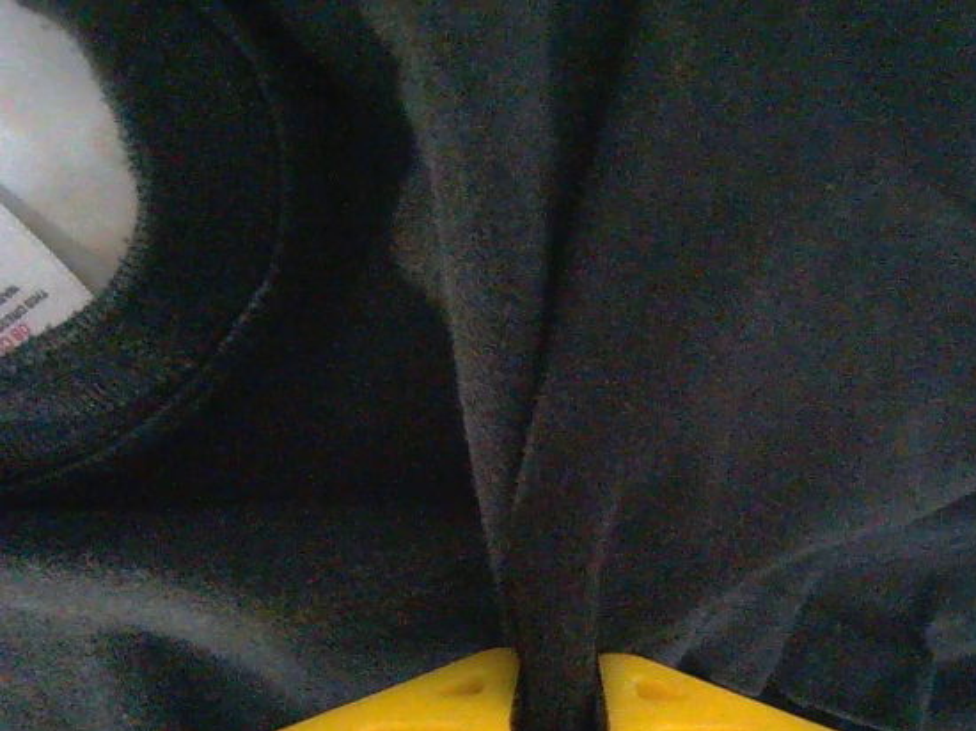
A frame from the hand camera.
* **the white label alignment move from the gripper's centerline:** Left by 7.1 cm, then up by 4.8 cm.
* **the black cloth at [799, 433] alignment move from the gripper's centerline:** Right by 5.1 cm, then up by 0.6 cm.
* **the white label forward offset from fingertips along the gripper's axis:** 2.3 cm.
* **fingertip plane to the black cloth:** 6.5 cm.
